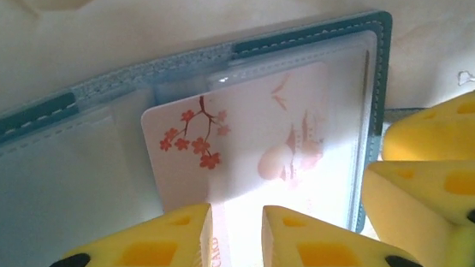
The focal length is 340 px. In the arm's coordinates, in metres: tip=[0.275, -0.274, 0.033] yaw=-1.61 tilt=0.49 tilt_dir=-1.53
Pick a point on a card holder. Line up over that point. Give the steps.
Card holder: at (61, 175)
Spot straight below the gripper: (222, 199)
Gap right in the picture ≈ -0.041 m
Gap up in the picture ≈ 0.018 m
Picture right, in the arm's axes = (cos(yaw), sin(yaw)) = (cos(-1.61), sin(-1.61)) = (-0.039, -0.999)
Picture up, in the arm's axes = (-sin(yaw), cos(yaw)) = (0.999, -0.039)
Move = gap right × picture right + gap up × picture up = -0.041 × (-0.039, -0.999) + 0.018 × (0.999, -0.039) = (0.020, 0.040) m
Goal = tip + move = (0.275, -0.274) + (0.020, 0.040) = (0.295, -0.234) m
Distance to move = √(0.020² + 0.040²) = 0.045 m
Lined up before moving (within 0.02 m)? 0.045 ≥ 0.02, so no
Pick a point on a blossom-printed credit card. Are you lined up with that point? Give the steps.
Blossom-printed credit card: at (243, 146)
Spot straight below the gripper: (222, 199)
Gap right in the picture ≈ 0.007 m
Gap up in the picture ≈ 0.016 m
Picture right, in the arm's axes = (cos(yaw), sin(yaw)) = (cos(-1.61), sin(-1.61)) = (-0.039, -0.999)
Picture up, in the arm's axes = (-sin(yaw), cos(yaw)) = (0.999, -0.039)
Move = gap right × picture right + gap up × picture up = 0.007 × (-0.039, -0.999) + 0.016 × (0.999, -0.039) = (0.016, -0.008) m
Goal = tip + move = (0.275, -0.274) + (0.016, -0.008) = (0.291, -0.282) m
Distance to move = √(0.016² + (-0.008)²) = 0.018 m
Lined up (within 0.02 m)? 0.018 < 0.02, so yes
